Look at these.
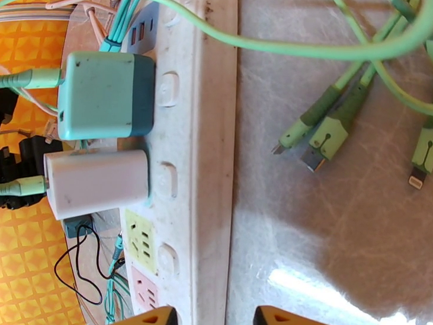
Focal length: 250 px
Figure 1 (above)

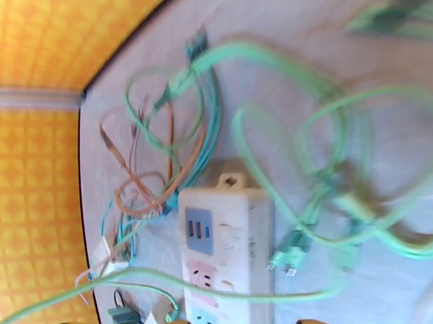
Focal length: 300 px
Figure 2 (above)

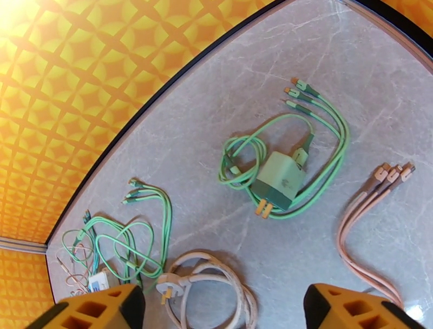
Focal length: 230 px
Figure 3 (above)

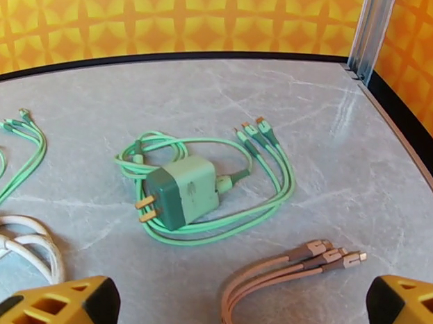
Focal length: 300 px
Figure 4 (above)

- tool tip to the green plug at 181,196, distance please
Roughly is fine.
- 11 cm.
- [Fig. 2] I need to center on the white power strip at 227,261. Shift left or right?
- Left.
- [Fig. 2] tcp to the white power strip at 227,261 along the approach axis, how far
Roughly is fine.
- 10 cm.
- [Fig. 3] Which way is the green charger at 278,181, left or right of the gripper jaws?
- Right.
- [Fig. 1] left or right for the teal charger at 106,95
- Left.
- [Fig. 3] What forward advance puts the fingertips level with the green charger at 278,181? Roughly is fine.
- 12 cm.
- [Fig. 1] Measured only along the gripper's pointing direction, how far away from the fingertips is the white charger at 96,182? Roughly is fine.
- 4 cm.
